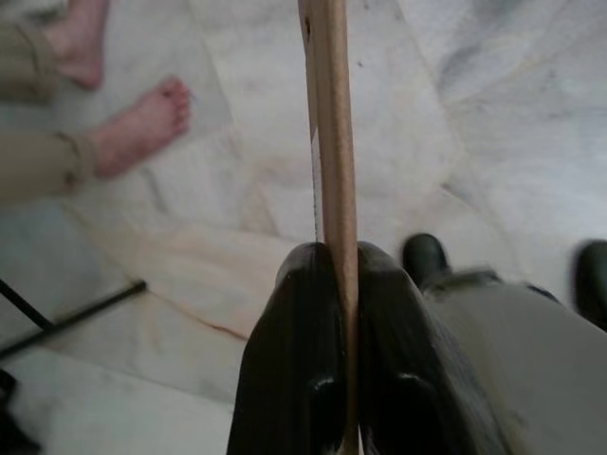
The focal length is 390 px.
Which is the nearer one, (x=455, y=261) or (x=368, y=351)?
(x=368, y=351)

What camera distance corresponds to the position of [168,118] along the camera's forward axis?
0.692 m

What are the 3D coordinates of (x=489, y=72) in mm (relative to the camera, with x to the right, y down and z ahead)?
(281, -236, 581)

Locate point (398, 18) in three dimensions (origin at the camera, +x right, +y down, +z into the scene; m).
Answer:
(0.149, -0.334, 0.609)

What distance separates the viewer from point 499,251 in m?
0.585

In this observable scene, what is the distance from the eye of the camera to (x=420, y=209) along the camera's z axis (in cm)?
60.9

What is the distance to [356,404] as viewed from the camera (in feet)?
0.224

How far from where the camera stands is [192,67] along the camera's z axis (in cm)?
70.0

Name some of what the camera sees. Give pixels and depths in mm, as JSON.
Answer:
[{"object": "thin brown cardboard strip", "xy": [330, 124], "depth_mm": 72}]

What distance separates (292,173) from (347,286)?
1.966ft

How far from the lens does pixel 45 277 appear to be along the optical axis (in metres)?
0.849

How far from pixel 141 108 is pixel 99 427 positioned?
67.7 cm

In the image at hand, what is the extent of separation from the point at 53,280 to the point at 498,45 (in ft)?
3.196

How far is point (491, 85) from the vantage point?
1.906ft

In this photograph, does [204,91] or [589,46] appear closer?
[589,46]

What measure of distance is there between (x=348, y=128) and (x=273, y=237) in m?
0.604

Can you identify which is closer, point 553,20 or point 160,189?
point 553,20

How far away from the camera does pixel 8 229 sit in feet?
2.840
